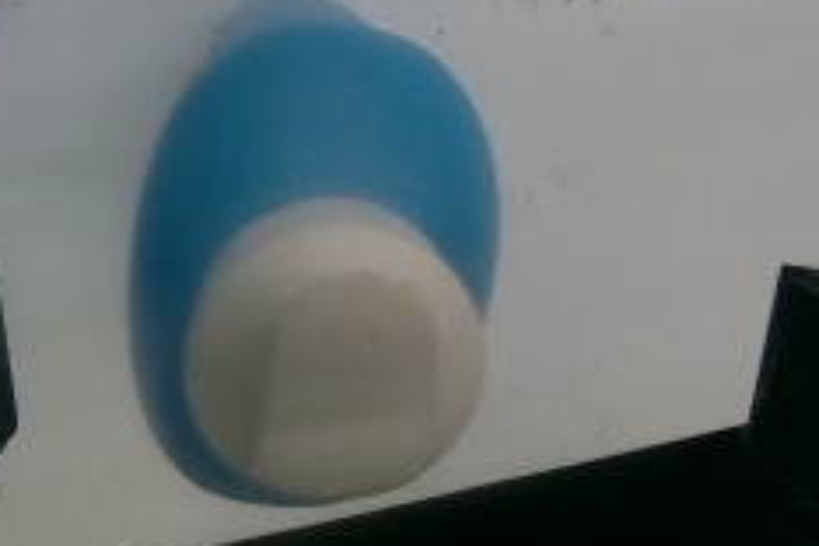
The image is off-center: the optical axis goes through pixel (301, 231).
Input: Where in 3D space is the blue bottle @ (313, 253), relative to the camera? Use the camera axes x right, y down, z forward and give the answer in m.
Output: (0.001, 0.002, 0.075)
